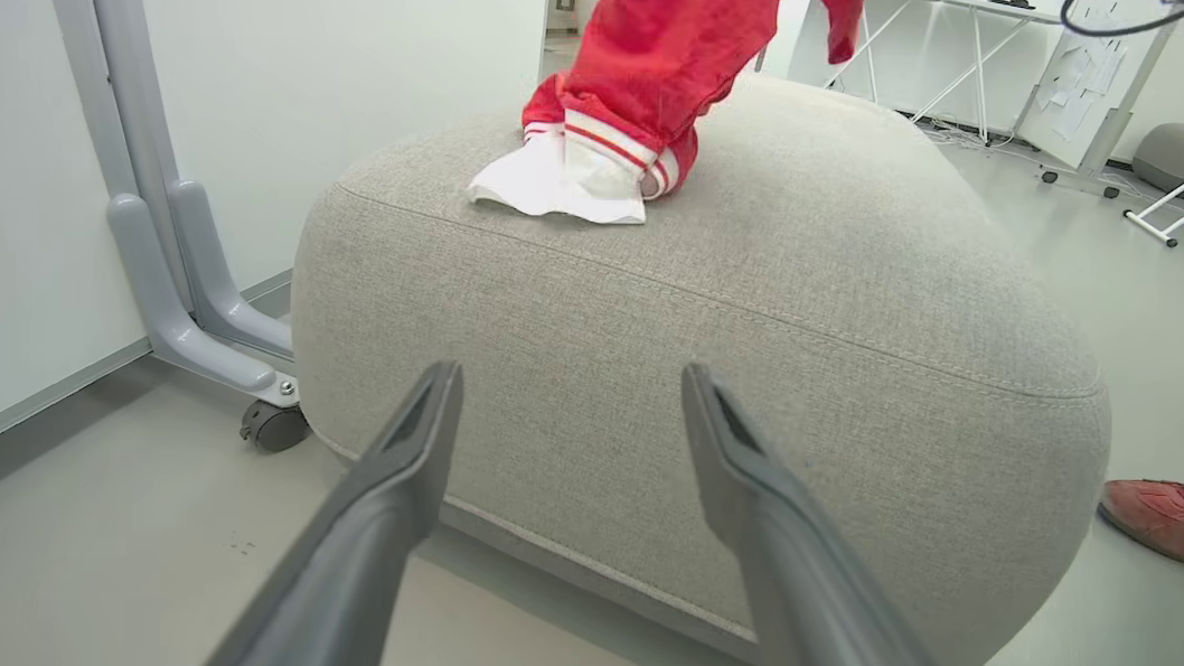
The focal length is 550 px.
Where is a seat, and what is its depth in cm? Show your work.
Location: (735, 301)
Endpoints: (342, 176), (1092, 506)
Apparent size = sqrt((1092 - 342)**2 + (506 - 176)**2) = 819 px
True size ~ 49.5 cm
Depth = focal length * true size / apparent size = 550 * 49.5 / 819 = 33.2 cm
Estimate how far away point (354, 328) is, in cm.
38.1
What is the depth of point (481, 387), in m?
0.353
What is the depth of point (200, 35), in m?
0.550
